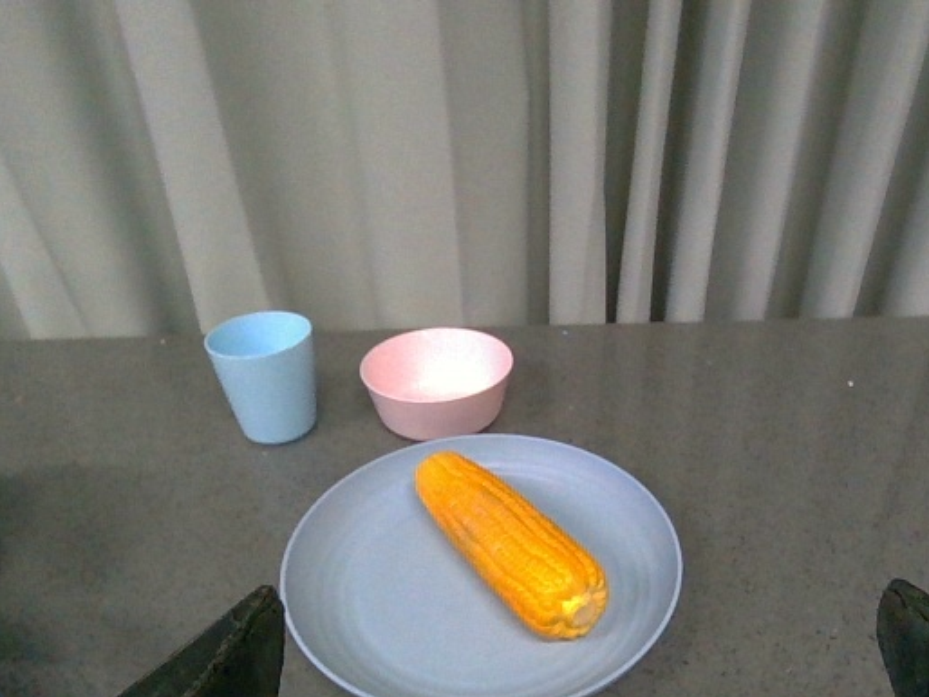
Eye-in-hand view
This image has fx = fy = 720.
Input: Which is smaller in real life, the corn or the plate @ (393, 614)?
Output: corn
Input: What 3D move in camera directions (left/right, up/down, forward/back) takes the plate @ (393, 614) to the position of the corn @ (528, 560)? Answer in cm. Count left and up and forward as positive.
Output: (-7.5, 3.4, -2.2)
